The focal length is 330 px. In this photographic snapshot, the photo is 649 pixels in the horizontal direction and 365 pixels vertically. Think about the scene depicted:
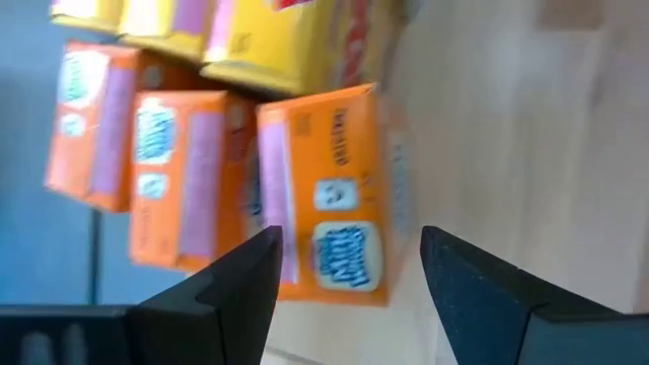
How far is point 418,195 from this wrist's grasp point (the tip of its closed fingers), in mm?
115

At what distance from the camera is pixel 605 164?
214 mm

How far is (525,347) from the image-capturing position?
6.0cm

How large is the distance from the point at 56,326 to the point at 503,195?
25.4 centimetres

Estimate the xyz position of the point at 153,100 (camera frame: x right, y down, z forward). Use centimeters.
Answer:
(-6.2, -3.1, 11.8)

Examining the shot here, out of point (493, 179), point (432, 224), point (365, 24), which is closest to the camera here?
point (365, 24)

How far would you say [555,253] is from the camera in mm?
227

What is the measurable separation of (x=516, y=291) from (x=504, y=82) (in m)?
0.209

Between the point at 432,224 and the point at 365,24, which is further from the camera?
the point at 432,224

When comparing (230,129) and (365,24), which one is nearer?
(230,129)

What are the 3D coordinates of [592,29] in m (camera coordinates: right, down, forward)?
(0.173, -0.101, 0.211)

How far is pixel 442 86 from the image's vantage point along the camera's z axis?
0.668ft

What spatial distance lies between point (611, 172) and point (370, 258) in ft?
0.689

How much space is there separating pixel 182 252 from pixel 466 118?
0.209 meters

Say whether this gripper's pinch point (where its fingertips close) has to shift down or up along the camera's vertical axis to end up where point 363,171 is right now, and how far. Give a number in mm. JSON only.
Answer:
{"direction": "up", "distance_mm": 23}

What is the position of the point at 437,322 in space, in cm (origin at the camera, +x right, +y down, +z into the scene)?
(7.2, 8.9, 21.3)

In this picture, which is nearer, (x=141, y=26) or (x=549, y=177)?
(x=141, y=26)

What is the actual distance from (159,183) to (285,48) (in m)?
0.066

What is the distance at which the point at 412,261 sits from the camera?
21.7 cm

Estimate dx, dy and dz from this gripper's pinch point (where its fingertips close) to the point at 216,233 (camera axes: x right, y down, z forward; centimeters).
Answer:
(-5.0, -0.2, 1.0)

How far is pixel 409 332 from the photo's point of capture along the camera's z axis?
0.219 m

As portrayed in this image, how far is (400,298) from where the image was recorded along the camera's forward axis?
220 mm

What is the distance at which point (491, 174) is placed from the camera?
0.776ft

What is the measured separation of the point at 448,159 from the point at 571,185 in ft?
0.304

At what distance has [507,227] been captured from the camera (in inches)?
9.27

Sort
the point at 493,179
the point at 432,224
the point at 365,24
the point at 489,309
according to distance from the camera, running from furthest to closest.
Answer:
the point at 493,179 → the point at 432,224 → the point at 365,24 → the point at 489,309

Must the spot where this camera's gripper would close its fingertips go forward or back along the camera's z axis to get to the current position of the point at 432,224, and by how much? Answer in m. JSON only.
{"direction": "forward", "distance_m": 0.101}
